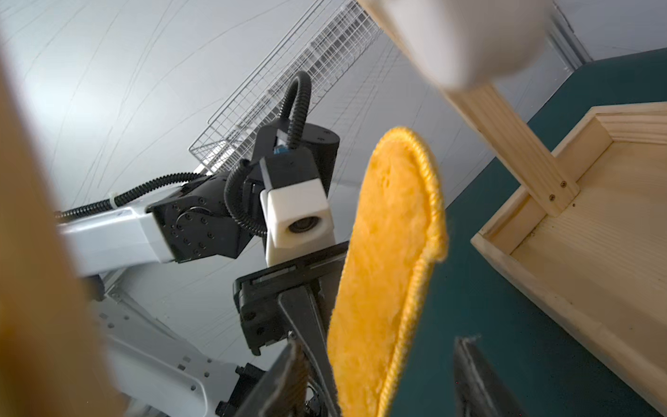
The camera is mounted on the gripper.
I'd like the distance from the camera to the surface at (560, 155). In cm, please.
37.9 cm
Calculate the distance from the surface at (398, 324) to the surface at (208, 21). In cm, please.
66.9 cm
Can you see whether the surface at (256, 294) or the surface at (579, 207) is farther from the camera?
the surface at (579, 207)
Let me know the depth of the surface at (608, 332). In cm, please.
21.3 cm
